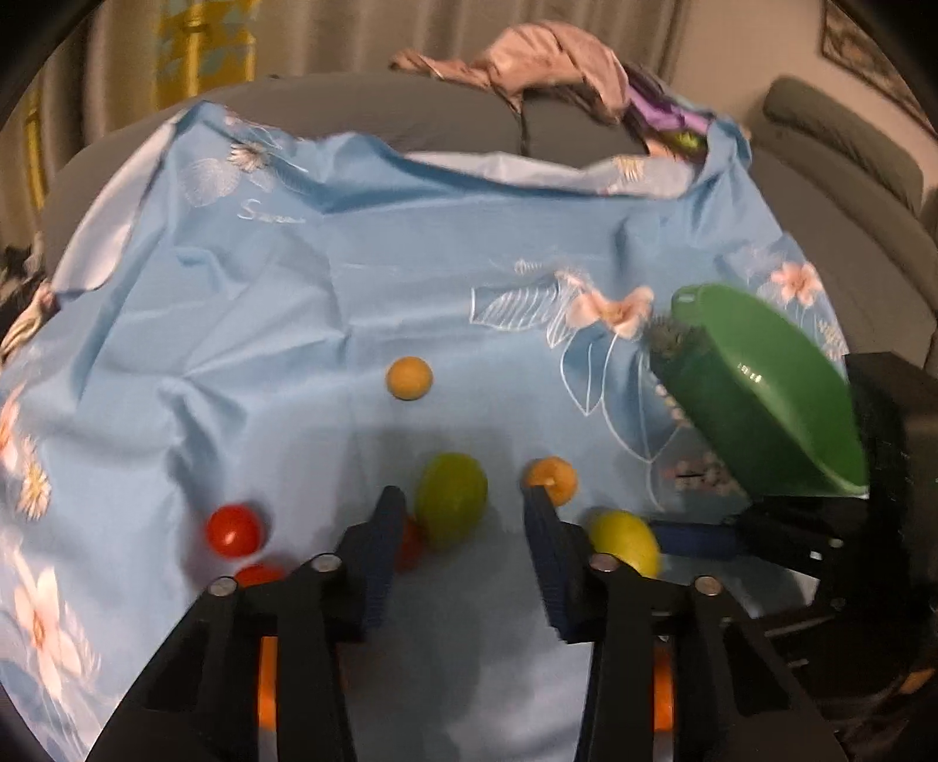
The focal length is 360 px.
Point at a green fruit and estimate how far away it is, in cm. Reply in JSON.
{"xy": [454, 485], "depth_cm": 15.5}
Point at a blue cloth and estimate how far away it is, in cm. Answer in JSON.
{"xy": [278, 268], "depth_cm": 23.7}
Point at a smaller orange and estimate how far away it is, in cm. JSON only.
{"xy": [555, 475], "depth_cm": 17.2}
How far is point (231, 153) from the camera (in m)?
0.286
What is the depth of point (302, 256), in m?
0.276
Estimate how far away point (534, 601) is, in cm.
15.0
